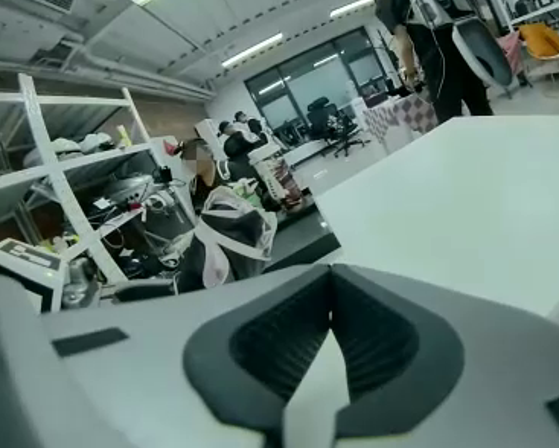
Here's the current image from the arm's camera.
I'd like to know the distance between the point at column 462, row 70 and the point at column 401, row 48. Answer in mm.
402
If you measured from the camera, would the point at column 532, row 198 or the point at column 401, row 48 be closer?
point at column 532, row 198
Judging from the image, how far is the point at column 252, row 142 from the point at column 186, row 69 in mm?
2726
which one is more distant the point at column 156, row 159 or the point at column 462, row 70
point at column 156, row 159
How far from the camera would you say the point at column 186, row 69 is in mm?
3314
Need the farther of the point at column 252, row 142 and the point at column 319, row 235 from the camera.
point at column 252, row 142
